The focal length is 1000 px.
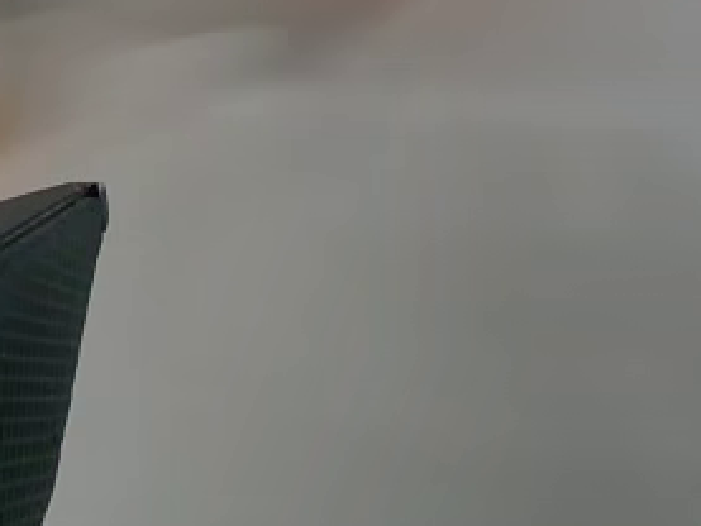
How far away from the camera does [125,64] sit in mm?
207

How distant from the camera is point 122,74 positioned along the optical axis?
204 mm

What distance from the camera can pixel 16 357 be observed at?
79mm

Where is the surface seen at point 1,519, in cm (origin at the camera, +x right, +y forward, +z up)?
(-2.6, 7.7, -1.9)

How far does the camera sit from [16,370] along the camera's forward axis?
79mm

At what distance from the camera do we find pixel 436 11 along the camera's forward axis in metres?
0.203

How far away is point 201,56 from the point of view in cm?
20.4

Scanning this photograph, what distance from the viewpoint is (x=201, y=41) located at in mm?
207

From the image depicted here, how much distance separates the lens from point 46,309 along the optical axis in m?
0.086

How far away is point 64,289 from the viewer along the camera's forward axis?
0.091 meters

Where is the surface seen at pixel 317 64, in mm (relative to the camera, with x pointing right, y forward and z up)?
(-7, 198, 40)
